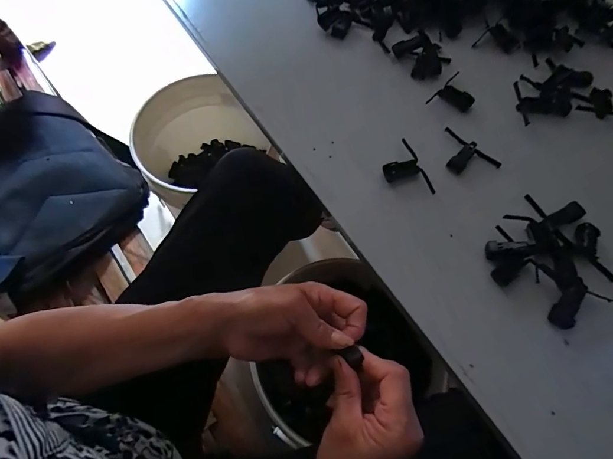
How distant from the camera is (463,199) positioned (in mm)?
437

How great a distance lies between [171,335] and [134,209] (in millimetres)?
468

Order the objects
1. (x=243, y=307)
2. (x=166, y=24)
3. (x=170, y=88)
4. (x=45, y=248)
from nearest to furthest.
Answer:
1. (x=243, y=307)
2. (x=45, y=248)
3. (x=170, y=88)
4. (x=166, y=24)

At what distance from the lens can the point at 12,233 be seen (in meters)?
0.665

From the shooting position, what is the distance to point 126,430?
35.8 centimetres

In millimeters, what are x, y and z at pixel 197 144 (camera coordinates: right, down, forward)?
(-288, -226, 963)

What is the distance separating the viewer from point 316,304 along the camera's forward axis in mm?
312

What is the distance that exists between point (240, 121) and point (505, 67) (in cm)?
61.6

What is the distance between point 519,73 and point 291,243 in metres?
0.434

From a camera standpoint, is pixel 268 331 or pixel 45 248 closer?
pixel 268 331

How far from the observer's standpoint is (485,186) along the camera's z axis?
450mm

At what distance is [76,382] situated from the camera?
30.2cm

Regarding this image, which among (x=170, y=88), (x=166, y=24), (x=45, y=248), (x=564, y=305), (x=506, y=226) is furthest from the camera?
(x=166, y=24)

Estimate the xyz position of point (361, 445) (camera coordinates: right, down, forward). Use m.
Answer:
(0.038, 0.151, 0.255)

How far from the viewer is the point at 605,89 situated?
520 mm

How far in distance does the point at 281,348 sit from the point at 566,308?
299mm

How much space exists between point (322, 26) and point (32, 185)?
615 mm

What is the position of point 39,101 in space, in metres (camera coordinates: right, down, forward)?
(-0.583, -0.280, 0.796)

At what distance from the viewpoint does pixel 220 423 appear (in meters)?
0.564

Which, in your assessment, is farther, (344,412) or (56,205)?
(56,205)

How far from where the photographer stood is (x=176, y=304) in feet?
1.000

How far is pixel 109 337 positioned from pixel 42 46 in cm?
157.8

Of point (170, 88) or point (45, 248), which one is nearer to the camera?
point (45, 248)
